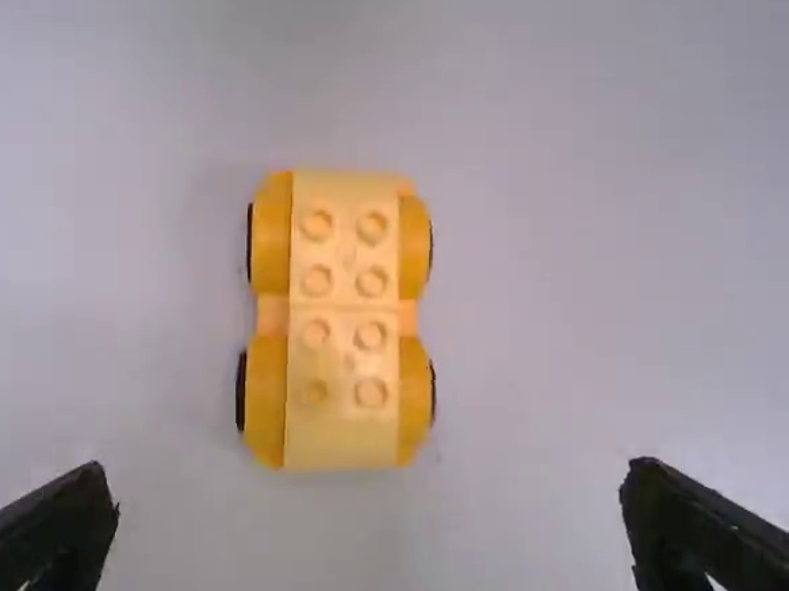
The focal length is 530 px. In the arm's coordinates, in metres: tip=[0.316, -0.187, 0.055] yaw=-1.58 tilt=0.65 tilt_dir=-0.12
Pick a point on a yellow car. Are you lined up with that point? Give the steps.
Yellow car: pixel (344, 321)
Where the gripper would land if lowered straight down: (351, 455)
Error right in the picture ≈ -0.003 m
Error up in the picture ≈ 0.038 m
Picture right, in the arm's axes = (cos(yaw), sin(yaw)) = (cos(-1.58), sin(-1.58)) = (-0.009, -1.000)
Picture up, in the arm's axes = (-sin(yaw), cos(yaw)) = (1.000, -0.009)
Move = error right × picture right + error up × picture up = -0.003 × (-0.009, -1.000) + 0.038 × (1.000, -0.009) = (0.038, 0.003) m
New position = tip + move = (0.316, -0.187) + (0.038, 0.003) = (0.354, -0.184) m
Length of the move = √(0.038² + 0.003²) = 0.038 m
Lined up (within 0.02 m)? 0.038 ≥ 0.02, so no
